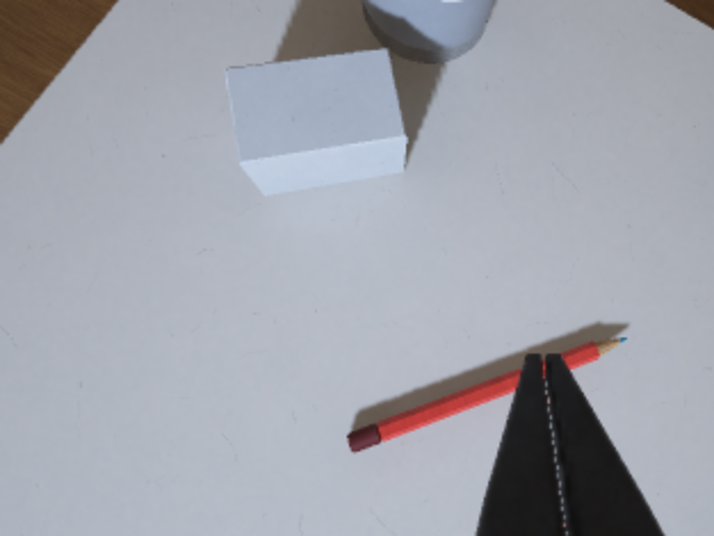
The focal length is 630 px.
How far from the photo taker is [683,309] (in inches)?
11.14

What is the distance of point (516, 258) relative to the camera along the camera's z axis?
0.954 feet

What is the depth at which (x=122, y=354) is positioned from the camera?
11.64 inches

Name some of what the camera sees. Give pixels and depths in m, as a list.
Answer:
- box [318,119]: 0.249 m
- pencil [466,400]: 0.277 m

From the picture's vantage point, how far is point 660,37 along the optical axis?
11.82 inches

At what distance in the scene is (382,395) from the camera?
28.7cm

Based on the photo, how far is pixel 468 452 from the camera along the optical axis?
28.2 cm
